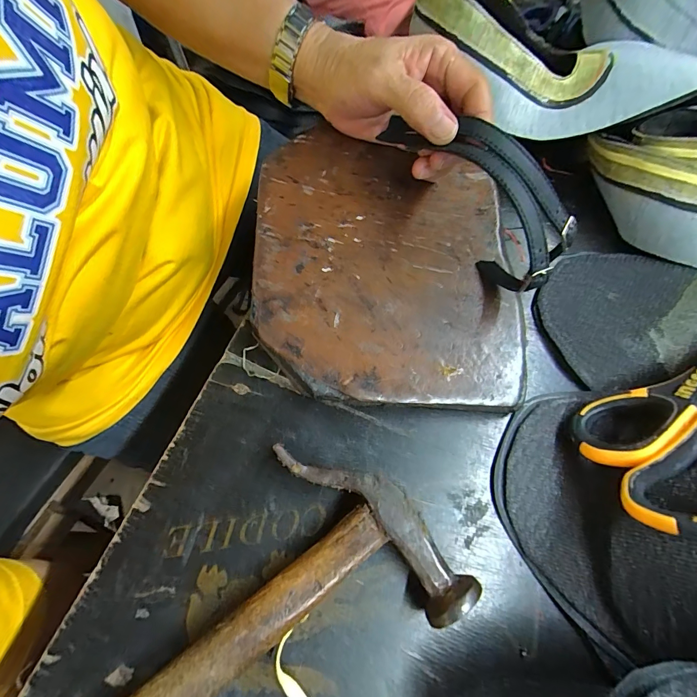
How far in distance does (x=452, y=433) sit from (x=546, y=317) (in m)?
0.106

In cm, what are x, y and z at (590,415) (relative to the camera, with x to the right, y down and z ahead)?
(14.1, 3.9, 21.3)

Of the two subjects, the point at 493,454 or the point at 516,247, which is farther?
the point at 516,247

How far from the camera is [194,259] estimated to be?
0.325 meters

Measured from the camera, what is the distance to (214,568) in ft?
0.593

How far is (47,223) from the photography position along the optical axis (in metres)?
0.171

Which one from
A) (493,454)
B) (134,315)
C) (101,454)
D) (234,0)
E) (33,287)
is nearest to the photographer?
(33,287)

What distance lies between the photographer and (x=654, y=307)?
0.233m

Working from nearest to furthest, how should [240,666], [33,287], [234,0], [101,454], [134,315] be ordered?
[240,666]
[33,287]
[234,0]
[134,315]
[101,454]

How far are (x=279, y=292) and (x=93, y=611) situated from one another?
0.598ft

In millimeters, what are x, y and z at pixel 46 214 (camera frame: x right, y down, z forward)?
(-139, -62, 169)

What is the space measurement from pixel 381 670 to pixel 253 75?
0.384 metres

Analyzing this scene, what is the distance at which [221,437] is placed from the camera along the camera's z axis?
20.6 cm

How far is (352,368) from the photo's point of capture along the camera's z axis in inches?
8.24

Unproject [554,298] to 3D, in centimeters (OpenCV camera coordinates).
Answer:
(14.4, -3.5, 25.5)

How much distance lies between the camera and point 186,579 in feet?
0.582

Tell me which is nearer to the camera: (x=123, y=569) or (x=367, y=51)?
(x=123, y=569)

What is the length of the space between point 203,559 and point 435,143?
259 millimetres

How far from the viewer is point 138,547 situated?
0.181 metres

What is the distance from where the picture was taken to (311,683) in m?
0.165

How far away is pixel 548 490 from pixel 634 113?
0.266 meters

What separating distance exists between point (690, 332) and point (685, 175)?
0.109 metres

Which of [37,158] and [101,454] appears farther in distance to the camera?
[101,454]
